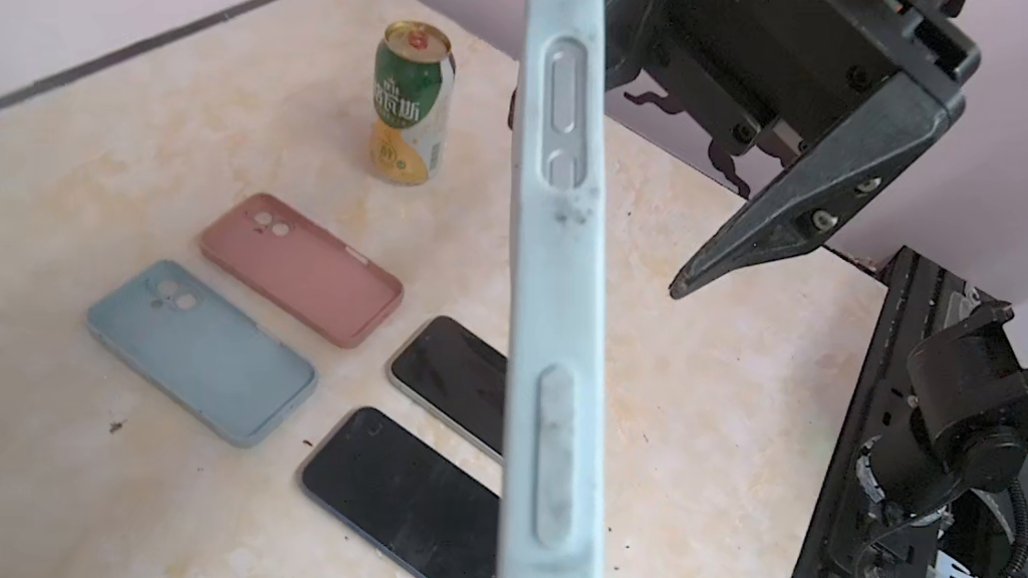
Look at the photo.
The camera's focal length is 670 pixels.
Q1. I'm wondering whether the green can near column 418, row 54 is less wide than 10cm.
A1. yep

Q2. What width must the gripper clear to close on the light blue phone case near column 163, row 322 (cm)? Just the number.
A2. 7.5

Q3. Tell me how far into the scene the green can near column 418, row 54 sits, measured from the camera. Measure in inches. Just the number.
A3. 20.9

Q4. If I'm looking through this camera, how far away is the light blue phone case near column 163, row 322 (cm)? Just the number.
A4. 46.9

